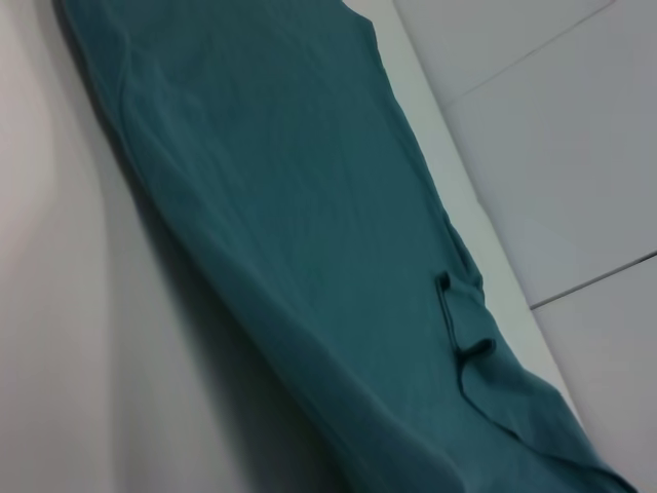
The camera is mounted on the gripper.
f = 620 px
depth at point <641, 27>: 94.9 cm
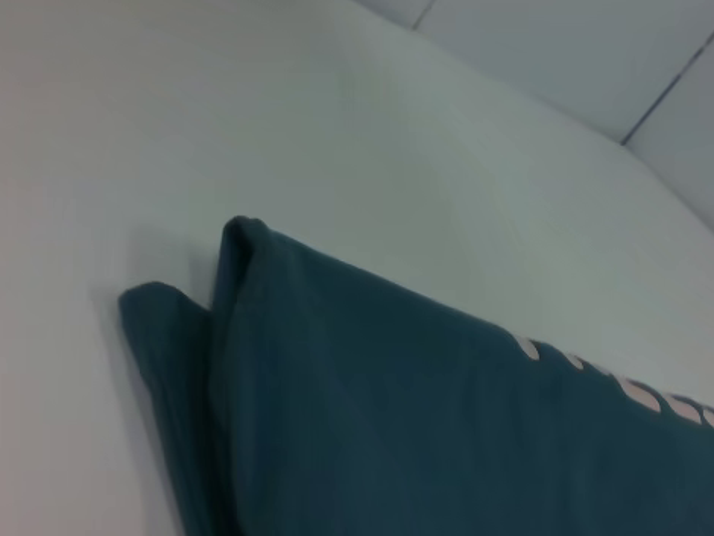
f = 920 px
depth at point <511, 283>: 56.9 cm
